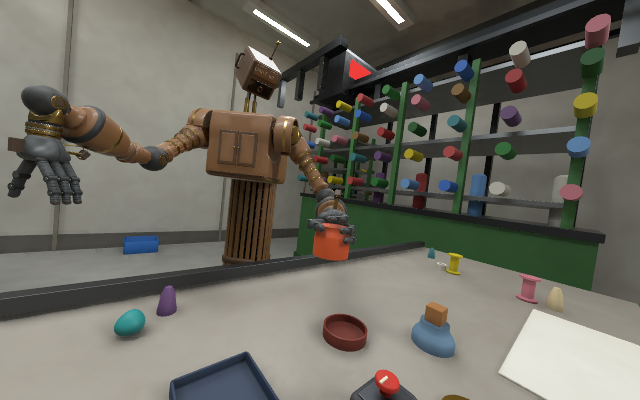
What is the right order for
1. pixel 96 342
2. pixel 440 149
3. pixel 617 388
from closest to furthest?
1. pixel 96 342
2. pixel 617 388
3. pixel 440 149

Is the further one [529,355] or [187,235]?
[187,235]

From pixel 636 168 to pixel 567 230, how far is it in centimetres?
244.0

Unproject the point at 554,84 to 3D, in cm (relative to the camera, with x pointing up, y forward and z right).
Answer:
(106.8, 207.1, 216.8)

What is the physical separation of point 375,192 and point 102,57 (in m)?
4.206

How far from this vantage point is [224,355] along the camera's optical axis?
17.99 inches

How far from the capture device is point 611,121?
2.815 meters

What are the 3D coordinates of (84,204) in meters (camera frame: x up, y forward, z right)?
(-0.063, 3.152, -3.312)

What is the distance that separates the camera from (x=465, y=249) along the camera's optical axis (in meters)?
1.985

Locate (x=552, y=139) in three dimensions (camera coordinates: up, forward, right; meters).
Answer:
(0.487, 1.802, 1.870)

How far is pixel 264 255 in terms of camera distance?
1.315 meters

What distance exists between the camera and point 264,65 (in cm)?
104.4

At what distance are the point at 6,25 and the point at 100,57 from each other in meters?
0.781

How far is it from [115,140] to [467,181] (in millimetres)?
4620

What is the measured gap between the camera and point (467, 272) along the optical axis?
124.3 centimetres

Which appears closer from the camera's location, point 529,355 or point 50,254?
point 529,355

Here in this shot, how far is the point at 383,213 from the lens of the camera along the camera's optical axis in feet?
8.669

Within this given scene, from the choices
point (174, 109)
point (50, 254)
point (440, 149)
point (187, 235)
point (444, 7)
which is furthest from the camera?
point (187, 235)

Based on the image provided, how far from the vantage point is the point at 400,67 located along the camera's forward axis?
9.033 ft

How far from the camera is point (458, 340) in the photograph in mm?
601

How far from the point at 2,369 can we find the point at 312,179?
946 mm

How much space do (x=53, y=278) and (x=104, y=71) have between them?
108.41 inches

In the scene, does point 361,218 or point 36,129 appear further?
point 361,218
